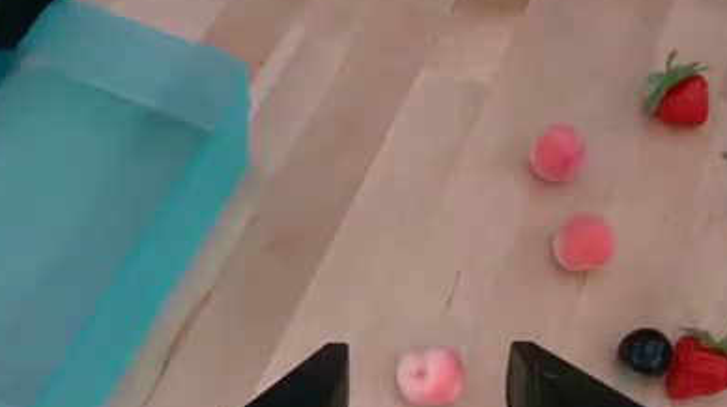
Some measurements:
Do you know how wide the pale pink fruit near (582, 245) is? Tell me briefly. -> roughly 1.3 inches
